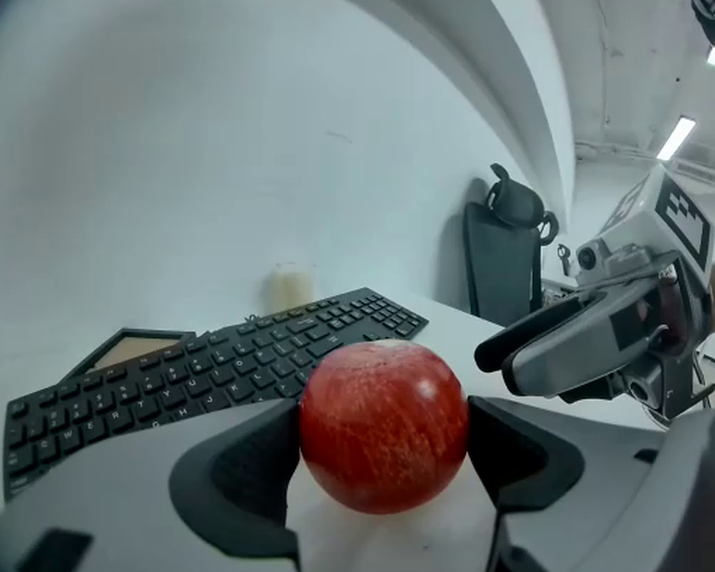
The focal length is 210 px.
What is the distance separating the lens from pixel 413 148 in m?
0.408

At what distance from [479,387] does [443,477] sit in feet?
0.525

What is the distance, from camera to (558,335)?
0.072 meters

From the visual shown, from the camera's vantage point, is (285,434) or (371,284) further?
(371,284)

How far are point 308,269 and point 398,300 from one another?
0.676 feet

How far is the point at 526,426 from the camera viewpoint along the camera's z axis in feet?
0.170

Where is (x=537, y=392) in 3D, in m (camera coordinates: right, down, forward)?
(0.083, 0.050, 0.071)

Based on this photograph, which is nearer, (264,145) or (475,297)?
(264,145)

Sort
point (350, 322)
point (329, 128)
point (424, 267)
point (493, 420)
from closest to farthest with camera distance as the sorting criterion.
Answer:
point (493, 420), point (350, 322), point (329, 128), point (424, 267)

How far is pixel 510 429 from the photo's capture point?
56mm

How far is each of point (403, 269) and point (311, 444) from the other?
0.443 metres

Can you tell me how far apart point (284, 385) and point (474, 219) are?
587 mm

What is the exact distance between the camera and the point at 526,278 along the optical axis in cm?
71.3

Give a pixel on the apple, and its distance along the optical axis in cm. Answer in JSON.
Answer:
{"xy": [384, 425], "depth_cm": 6.6}

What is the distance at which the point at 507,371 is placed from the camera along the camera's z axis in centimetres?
8.3

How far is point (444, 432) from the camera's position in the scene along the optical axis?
0.066 metres

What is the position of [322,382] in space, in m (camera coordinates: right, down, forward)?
(-0.016, 0.041, 0.086)

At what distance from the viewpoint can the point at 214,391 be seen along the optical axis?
0.415 ft
